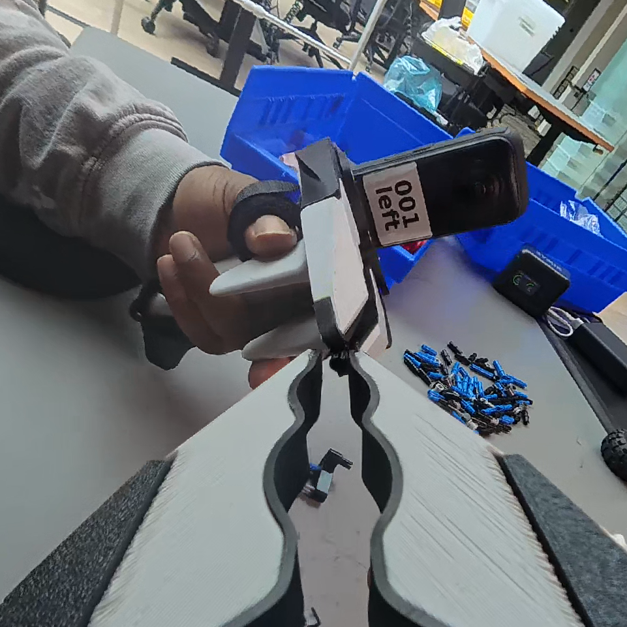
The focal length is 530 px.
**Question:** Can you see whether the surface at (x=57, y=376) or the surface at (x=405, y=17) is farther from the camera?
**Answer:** The surface at (x=405, y=17), by depth.

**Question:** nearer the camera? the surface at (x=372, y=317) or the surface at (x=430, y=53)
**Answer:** The surface at (x=372, y=317) is closer.

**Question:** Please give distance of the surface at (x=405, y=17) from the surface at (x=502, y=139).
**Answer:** About 5.854 m apart.

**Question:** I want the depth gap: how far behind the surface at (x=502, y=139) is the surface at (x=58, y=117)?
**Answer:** Around 0.050 m, I think.

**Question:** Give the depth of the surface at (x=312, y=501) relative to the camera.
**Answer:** 0.279 m.

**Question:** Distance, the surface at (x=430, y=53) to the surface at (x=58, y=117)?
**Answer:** roughly 3.027 m

